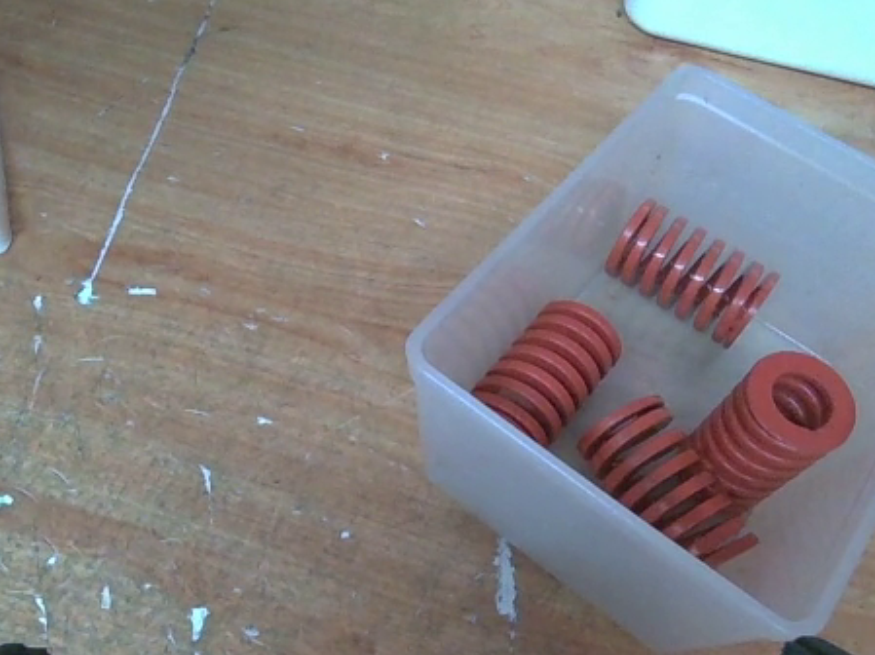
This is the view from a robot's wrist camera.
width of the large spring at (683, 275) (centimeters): 3
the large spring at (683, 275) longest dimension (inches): 2
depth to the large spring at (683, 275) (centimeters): 25
